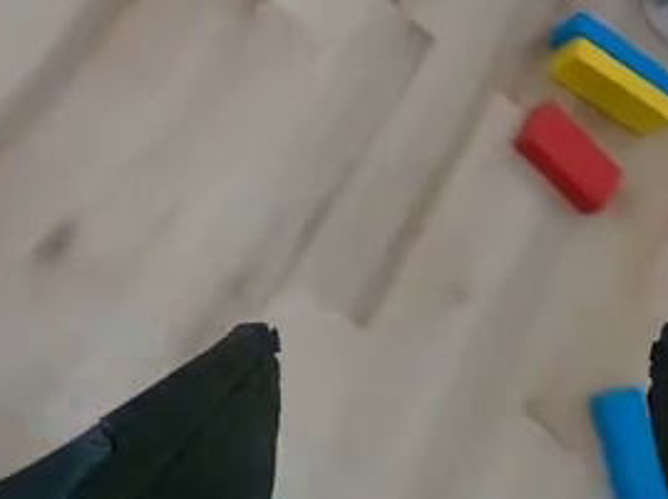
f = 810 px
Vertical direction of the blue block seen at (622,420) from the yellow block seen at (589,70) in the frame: down
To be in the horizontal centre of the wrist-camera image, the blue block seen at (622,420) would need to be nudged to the left.
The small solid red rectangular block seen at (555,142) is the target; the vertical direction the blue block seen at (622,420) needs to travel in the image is up.
